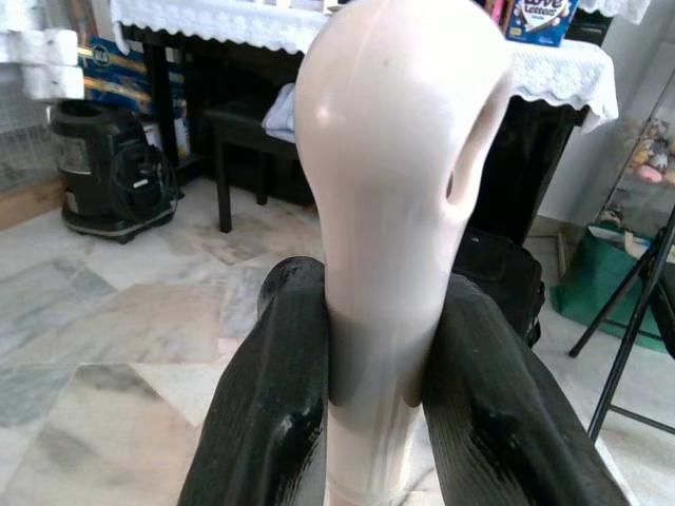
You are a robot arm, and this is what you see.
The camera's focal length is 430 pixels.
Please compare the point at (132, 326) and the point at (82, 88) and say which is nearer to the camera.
point at (132, 326)
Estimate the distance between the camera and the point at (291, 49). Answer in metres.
1.079
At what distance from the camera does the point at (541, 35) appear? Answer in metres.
0.960
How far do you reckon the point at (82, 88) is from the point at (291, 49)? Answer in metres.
0.613
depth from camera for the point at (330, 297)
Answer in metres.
0.073
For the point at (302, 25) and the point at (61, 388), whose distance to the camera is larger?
point at (302, 25)
